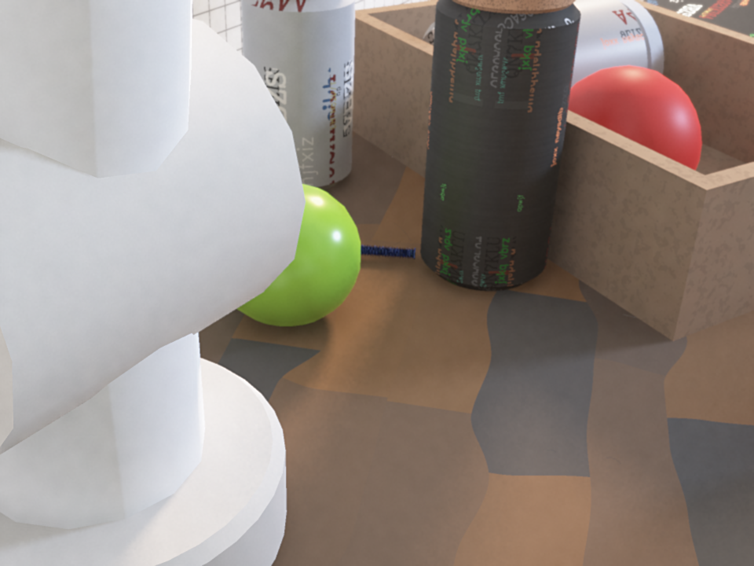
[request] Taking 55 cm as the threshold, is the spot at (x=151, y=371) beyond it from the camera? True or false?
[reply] false
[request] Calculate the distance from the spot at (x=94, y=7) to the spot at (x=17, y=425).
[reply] 9.6 cm
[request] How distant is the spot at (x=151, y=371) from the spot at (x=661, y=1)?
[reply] 84.5 cm
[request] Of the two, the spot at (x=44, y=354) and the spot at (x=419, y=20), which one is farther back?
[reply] the spot at (x=419, y=20)
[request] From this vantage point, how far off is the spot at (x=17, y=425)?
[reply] 22.7 cm
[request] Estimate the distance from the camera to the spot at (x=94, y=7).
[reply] 20.9 cm
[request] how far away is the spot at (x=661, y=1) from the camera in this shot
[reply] 97.9 cm
